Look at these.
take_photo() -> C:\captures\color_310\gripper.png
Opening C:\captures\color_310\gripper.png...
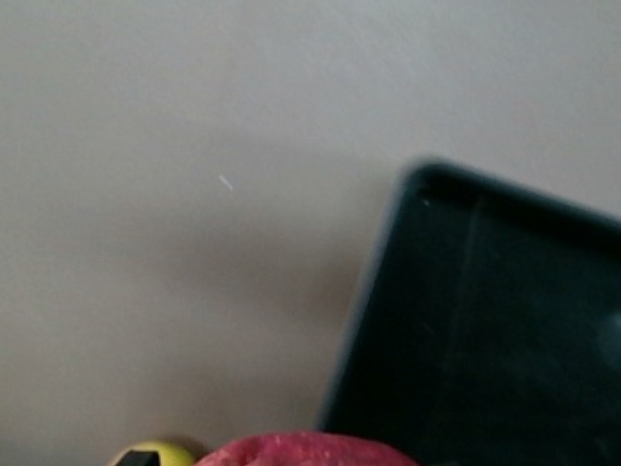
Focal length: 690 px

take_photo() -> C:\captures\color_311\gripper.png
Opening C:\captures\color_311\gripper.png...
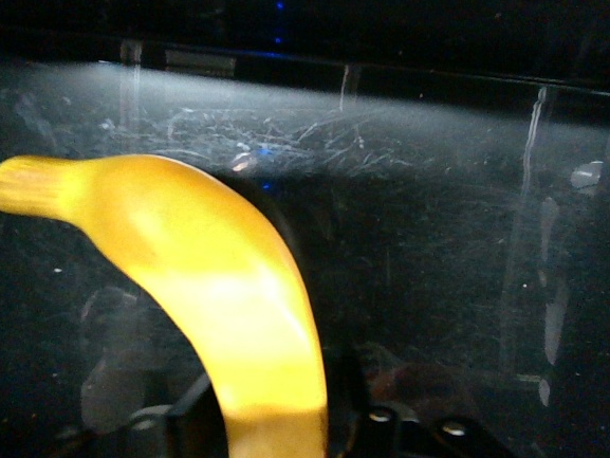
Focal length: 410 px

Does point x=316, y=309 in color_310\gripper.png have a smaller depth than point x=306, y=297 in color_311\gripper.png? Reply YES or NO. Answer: NO
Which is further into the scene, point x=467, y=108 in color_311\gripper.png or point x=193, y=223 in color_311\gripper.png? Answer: point x=467, y=108 in color_311\gripper.png
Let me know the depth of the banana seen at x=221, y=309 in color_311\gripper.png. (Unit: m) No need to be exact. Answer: around 0.11 meters
